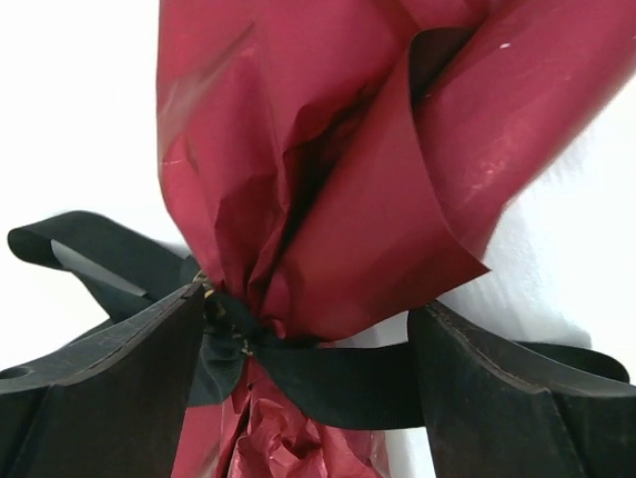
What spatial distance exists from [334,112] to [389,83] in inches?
0.79

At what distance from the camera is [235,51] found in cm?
13.7

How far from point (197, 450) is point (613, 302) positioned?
18.4 centimetres

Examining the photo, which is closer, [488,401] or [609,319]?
[488,401]

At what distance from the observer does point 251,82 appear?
136 millimetres

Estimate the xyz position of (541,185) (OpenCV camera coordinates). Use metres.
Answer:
(0.085, -0.021, 0.167)

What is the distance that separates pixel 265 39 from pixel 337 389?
10.5 cm

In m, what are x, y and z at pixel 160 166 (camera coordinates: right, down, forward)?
(-0.056, -0.026, 0.154)

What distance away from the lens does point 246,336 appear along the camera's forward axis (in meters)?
0.137

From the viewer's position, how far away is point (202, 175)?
0.141 m

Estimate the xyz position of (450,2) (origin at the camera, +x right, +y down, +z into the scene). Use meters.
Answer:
(0.040, -0.071, 0.133)

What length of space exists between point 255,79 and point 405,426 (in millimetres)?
114

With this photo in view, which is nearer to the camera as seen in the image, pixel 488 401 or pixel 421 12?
pixel 488 401

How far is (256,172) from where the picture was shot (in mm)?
138

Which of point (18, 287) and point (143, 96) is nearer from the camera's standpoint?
point (143, 96)

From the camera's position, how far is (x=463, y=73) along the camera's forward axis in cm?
11.8

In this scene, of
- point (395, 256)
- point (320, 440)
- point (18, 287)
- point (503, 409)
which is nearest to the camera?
point (503, 409)

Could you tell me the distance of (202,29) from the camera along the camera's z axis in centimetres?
14.8

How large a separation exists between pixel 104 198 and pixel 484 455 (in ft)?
0.697

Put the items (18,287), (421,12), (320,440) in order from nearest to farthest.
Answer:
1. (421,12)
2. (320,440)
3. (18,287)

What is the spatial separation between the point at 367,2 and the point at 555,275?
0.121m

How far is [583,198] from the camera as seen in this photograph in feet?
0.536

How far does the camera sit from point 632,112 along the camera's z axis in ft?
0.512
